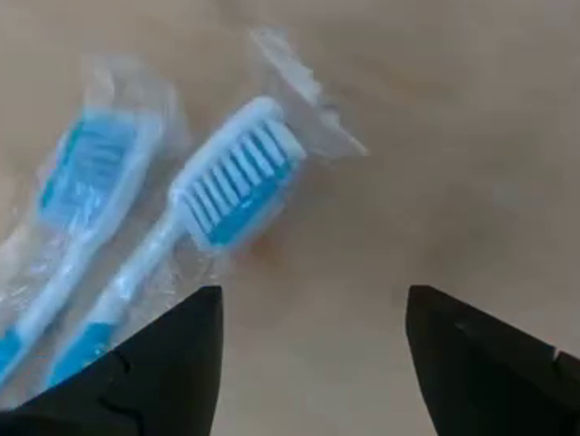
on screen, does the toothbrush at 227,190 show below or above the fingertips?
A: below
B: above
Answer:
B
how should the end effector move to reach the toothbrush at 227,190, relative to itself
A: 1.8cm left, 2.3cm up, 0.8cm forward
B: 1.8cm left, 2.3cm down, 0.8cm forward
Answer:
A
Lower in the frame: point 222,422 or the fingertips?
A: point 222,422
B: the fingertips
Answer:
A
